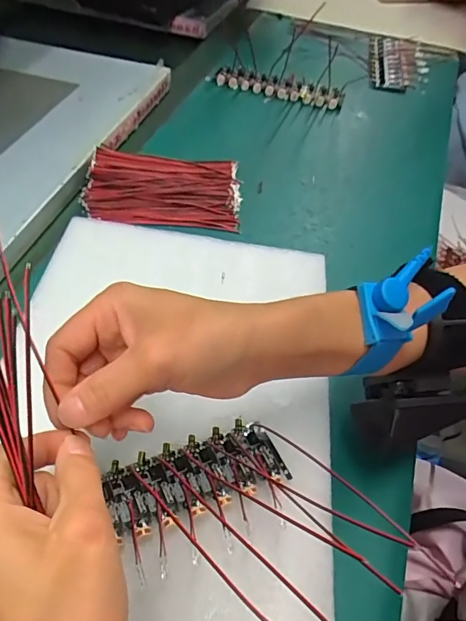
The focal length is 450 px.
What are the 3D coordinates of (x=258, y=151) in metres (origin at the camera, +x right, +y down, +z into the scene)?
(0.025, -0.177, 0.555)

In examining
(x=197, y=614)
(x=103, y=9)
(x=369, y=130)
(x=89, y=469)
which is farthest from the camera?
(x=103, y=9)

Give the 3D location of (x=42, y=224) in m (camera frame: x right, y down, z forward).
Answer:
(-0.166, -0.073, 0.384)

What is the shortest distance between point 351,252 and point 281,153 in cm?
17.6

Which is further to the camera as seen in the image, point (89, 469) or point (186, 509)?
point (186, 509)

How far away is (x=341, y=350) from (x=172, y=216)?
0.800 ft

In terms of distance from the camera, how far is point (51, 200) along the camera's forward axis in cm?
39.6

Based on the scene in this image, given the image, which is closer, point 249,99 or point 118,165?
point 118,165

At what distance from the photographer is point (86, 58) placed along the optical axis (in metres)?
0.58

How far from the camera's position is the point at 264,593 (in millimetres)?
211

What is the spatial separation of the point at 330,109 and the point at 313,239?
0.830 ft

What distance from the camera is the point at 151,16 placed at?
0.69 m

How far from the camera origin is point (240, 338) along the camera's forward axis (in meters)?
0.19

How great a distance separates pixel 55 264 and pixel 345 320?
0.784 ft

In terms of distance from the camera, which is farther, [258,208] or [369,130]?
[369,130]

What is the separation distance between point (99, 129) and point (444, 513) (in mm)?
497

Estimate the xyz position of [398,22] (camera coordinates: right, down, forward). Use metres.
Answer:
(0.314, -0.550, 1.020)

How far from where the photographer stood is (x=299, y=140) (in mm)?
568

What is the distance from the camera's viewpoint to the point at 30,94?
578 mm

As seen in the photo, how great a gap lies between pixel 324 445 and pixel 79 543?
0.18 meters

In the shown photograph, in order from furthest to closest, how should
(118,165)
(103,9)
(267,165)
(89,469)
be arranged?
1. (103,9)
2. (267,165)
3. (118,165)
4. (89,469)

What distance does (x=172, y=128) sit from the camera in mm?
540

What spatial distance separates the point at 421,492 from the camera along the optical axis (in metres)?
0.40
